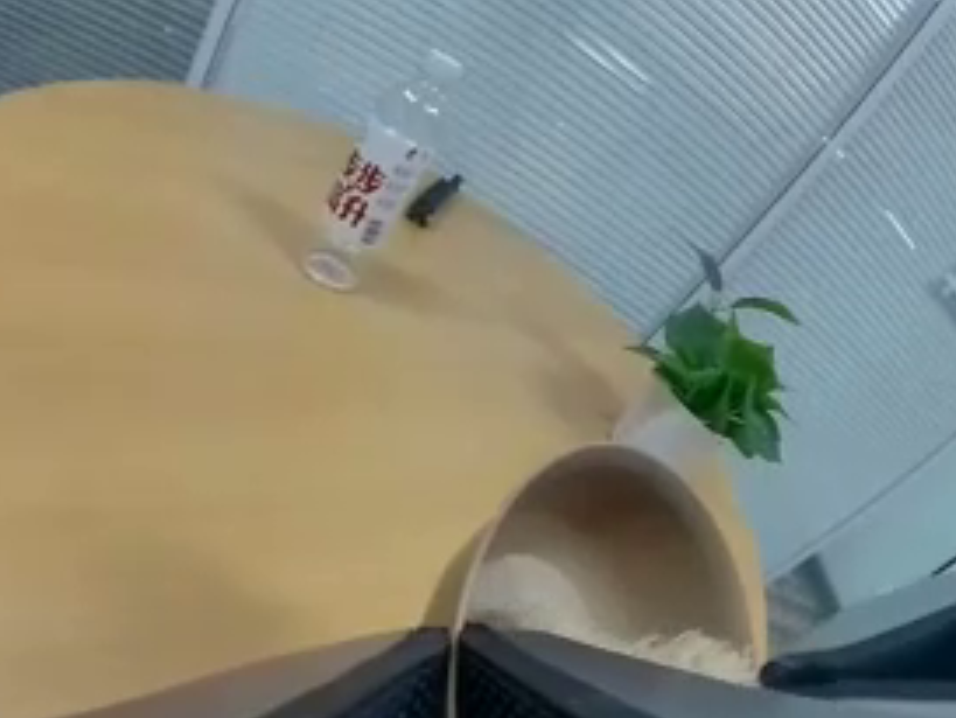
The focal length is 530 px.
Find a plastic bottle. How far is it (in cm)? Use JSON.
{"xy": [400, 138], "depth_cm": 40.3}
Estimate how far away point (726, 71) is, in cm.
82.0
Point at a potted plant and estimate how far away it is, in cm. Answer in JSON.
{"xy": [712, 390], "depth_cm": 47.1}
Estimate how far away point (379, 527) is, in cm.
32.6
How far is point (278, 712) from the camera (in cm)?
7.0
